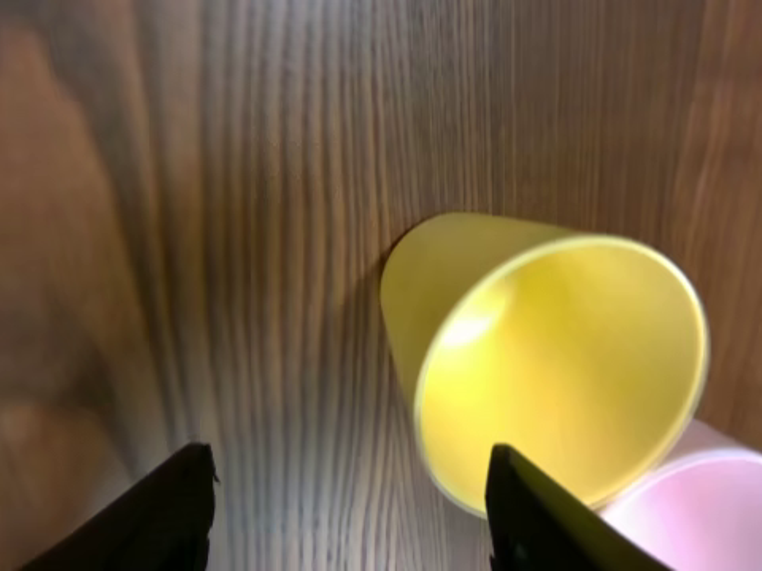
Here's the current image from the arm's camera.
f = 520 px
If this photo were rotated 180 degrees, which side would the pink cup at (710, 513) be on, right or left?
left
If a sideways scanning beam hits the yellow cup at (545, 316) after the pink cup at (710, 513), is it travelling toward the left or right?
left
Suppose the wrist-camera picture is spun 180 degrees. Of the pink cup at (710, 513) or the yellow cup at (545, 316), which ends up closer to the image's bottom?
the yellow cup
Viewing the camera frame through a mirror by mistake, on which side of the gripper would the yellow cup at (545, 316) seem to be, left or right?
left
